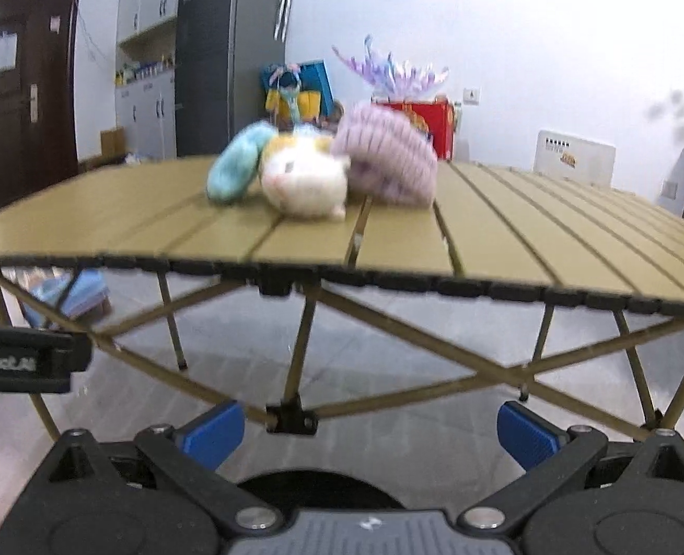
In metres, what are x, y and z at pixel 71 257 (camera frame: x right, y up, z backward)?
(-0.201, 0.020, -0.238)

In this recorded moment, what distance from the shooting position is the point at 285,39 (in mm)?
2262

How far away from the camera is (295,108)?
2.018 m

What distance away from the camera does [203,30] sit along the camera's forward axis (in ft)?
6.280

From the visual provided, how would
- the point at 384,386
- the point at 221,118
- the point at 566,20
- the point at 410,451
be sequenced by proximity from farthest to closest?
the point at 221,118 → the point at 566,20 → the point at 384,386 → the point at 410,451

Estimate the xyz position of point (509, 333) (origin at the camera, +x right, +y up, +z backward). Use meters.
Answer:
(0.488, -0.160, -1.053)

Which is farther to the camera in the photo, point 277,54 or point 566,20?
point 277,54

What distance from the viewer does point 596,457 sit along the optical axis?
66mm

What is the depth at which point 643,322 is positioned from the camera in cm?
110.2

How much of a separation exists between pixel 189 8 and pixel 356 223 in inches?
100.07

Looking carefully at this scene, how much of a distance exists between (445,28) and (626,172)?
1.261m

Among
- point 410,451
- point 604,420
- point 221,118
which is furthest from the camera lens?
point 221,118

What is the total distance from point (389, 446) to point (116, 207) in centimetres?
61.2

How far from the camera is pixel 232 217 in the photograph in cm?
29.8

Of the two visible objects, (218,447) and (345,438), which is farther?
(345,438)

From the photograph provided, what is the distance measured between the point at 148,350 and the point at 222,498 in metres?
1.054

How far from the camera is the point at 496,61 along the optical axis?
1.755 metres

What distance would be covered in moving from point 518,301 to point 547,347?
947 mm

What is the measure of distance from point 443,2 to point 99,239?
89.01 inches

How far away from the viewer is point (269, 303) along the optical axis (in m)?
1.208

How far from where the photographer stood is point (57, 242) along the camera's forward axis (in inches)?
10.64

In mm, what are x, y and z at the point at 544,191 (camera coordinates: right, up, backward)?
(273, 124, -472)

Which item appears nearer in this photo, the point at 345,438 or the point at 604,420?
the point at 604,420
